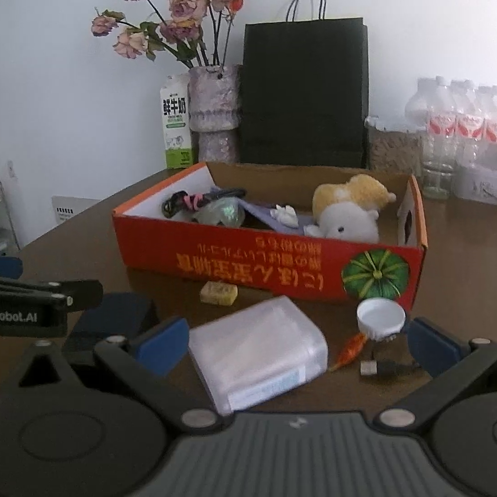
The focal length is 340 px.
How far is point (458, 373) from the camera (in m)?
0.07
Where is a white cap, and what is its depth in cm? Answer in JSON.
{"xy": [381, 318], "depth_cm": 27.4}
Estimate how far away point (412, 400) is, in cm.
6.1
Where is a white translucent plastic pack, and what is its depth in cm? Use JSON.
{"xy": [258, 352], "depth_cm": 21.2}
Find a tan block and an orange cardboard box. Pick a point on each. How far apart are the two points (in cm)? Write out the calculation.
Tan block: at (219, 292), depth ≈ 31.5 cm
Orange cardboard box: at (262, 265), depth ≈ 31.2 cm
Gap in the image plane ≈ 5.1 cm
Depth gap = 31.5 - 31.2 = 0.3 cm
Distance = sqrt(gap in the image plane^2 + depth gap^2) = sqrt(5.1^2 + 0.3^2) = 5.1 cm
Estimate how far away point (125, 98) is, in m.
0.86
